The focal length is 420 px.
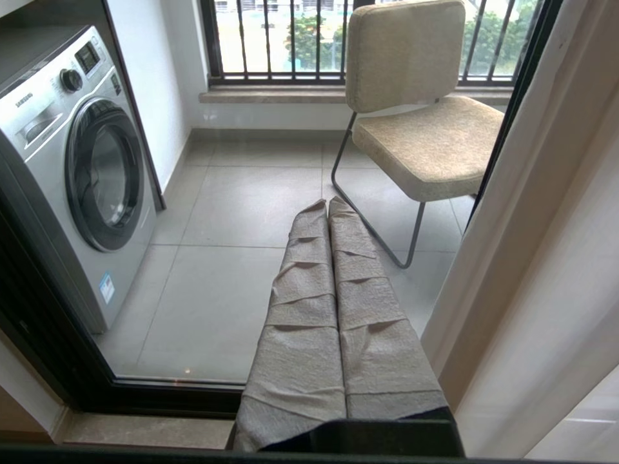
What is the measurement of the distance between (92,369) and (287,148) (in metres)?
1.413

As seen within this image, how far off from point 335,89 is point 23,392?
1.745 m

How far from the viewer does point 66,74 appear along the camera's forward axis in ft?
3.506

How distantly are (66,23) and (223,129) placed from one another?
0.965 meters

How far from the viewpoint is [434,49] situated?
1.645 metres

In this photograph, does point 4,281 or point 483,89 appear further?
point 483,89

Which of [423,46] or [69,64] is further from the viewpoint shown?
[423,46]

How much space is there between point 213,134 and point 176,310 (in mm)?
1093

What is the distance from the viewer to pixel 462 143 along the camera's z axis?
1.519m

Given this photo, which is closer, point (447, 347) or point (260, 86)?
point (447, 347)

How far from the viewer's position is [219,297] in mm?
1490

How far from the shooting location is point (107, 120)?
123.4cm

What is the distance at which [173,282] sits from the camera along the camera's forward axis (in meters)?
1.534

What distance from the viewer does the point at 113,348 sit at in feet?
4.405

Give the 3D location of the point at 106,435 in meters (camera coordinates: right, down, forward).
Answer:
(-0.565, 0.570, 1.119)

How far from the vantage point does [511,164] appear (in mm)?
393

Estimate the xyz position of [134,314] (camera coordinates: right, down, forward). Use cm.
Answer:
(-61.9, 29.6, 143.8)
